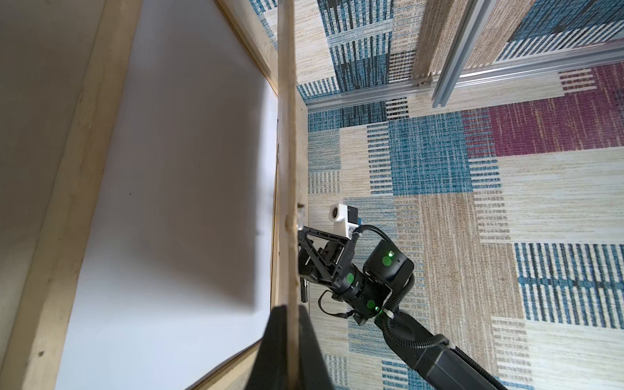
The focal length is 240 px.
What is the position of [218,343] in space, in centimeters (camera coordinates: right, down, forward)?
(-11.2, 16.2, 28.1)

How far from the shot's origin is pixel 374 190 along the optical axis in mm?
736

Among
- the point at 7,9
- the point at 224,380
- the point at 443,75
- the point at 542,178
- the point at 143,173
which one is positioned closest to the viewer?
the point at 7,9

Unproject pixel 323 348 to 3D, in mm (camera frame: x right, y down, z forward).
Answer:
(27, 409, 715)

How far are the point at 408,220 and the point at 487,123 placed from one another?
12.59 inches

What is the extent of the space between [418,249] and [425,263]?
36 millimetres

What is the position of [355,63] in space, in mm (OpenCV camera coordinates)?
(112, -333, 638)

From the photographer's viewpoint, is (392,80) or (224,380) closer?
(224,380)

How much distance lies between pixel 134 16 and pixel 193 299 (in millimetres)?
253

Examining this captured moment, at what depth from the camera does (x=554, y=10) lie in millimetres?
511

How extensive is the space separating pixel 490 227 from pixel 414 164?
0.753 feet

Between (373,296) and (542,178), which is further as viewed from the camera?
(542,178)

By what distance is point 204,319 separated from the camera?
0.846 ft

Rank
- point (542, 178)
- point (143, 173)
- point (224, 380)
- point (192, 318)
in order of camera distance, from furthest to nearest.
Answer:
point (542, 178) > point (224, 380) > point (192, 318) > point (143, 173)

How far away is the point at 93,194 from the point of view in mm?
153

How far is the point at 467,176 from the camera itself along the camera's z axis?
67.8cm

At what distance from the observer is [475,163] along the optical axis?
26.66 inches

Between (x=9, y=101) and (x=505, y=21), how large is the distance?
30.43 inches

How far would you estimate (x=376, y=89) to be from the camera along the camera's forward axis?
746mm

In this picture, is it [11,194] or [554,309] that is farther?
[554,309]

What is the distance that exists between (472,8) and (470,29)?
1.73 inches

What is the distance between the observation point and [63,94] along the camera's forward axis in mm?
136

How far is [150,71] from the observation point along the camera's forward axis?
198 millimetres
